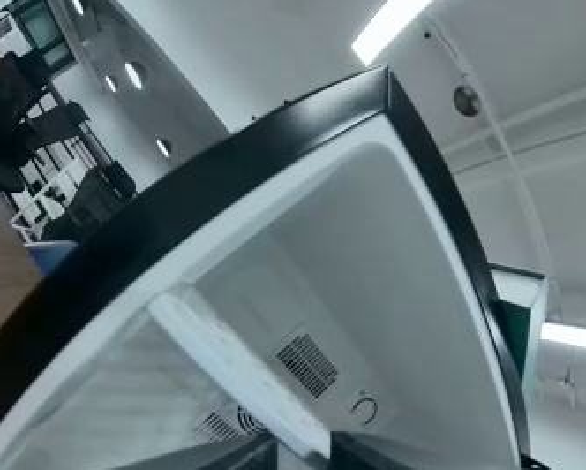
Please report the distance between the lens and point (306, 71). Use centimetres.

It's roughly 294.3 centimetres from the lens.

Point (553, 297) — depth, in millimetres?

Roughly 1804 millimetres from the viewpoint.

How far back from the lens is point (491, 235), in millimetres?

Its depth is about 2267 millimetres.

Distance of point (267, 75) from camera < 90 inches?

No

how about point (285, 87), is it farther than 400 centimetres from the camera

No

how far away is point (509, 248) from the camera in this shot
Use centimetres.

That's 214.4 centimetres.

